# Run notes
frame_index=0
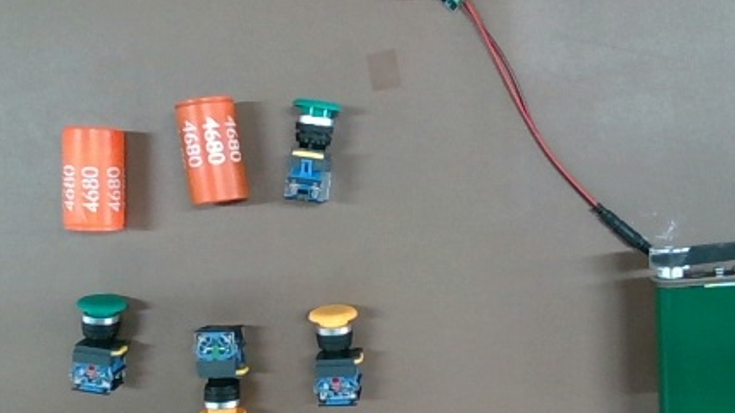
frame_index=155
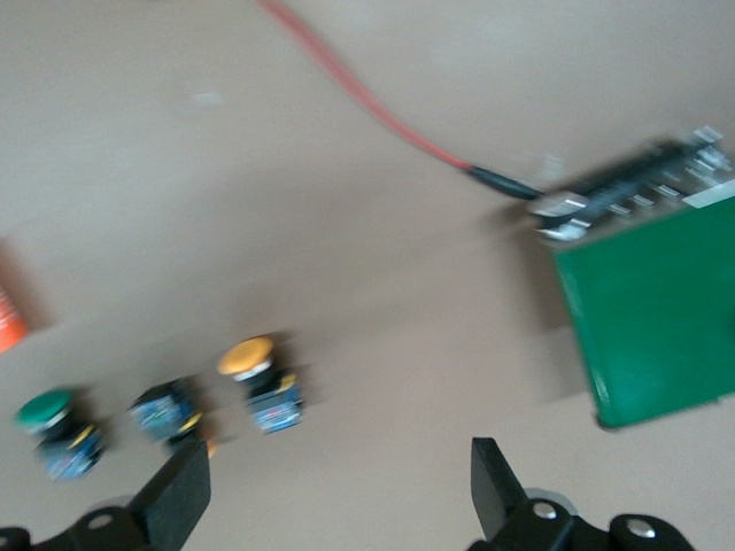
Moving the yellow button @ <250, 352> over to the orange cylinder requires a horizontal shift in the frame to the left.
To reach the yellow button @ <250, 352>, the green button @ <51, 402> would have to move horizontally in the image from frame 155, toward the right.
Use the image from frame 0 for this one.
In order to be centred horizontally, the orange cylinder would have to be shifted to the right.
